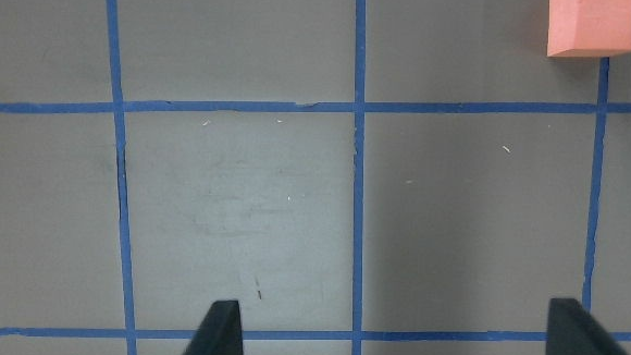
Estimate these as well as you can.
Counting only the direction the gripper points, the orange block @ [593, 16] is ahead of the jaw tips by 31 cm.
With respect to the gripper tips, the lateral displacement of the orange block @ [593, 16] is 18 cm right.
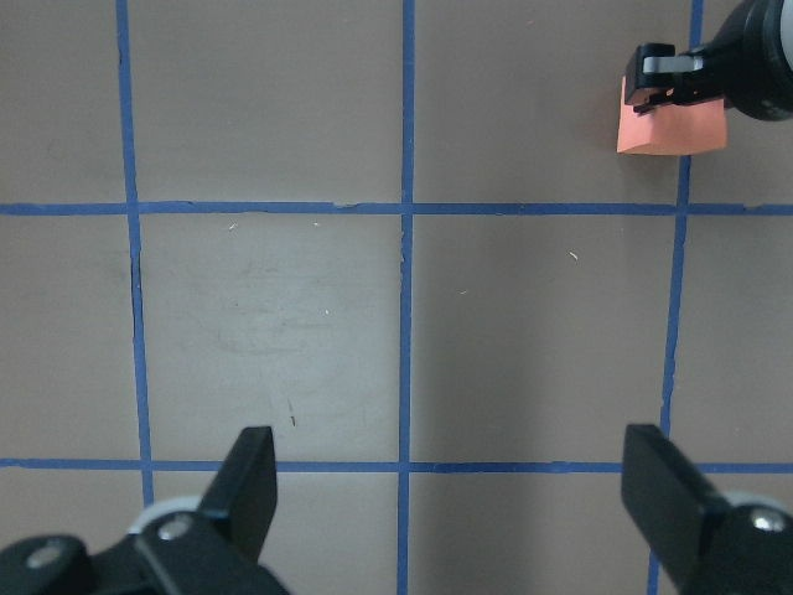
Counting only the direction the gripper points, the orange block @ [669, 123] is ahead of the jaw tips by 31 cm.
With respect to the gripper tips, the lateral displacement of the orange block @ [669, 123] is 18 cm right.
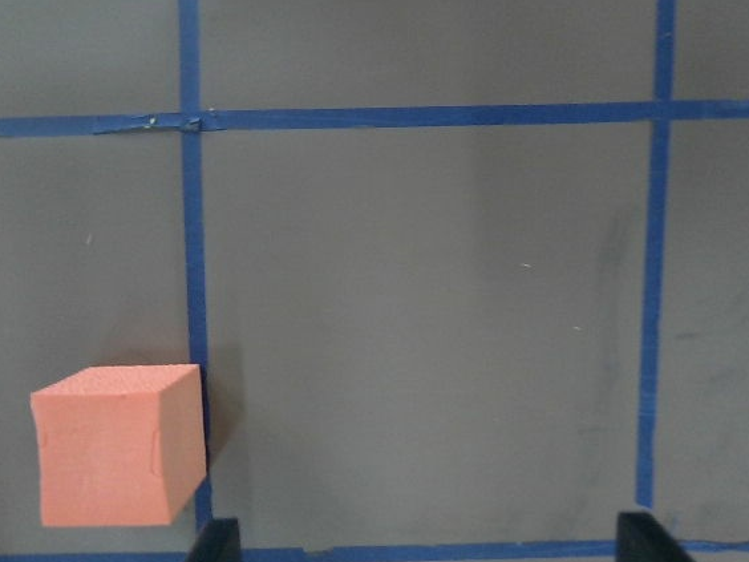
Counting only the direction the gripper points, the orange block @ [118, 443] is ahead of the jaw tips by 11 cm.
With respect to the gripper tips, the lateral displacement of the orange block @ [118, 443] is 13 cm left.
